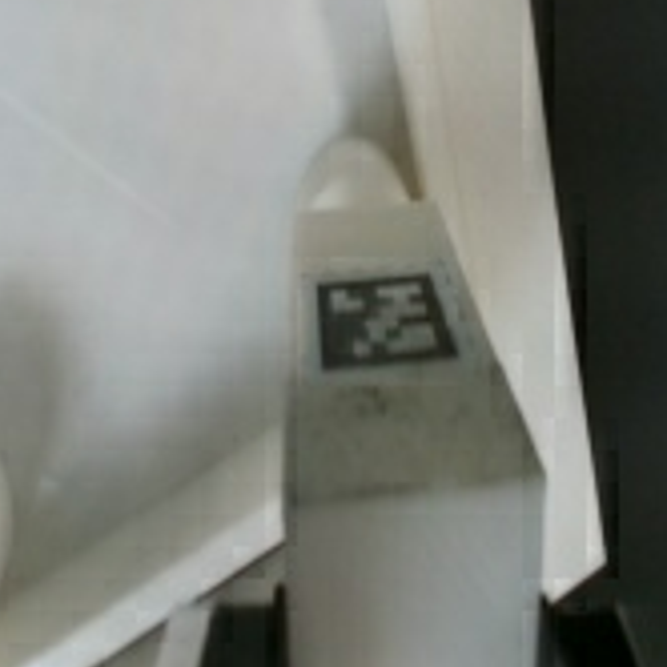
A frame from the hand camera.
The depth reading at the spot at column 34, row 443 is 17.5 centimetres.
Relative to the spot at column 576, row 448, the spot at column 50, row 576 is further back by 2.5 centimetres.
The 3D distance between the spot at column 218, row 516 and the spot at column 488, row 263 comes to 7.3 centimetres.
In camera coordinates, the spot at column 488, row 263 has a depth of 14.5 centimetres.
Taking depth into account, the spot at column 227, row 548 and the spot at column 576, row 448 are 8.6 centimetres apart.
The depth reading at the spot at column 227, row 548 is 15.1 centimetres.
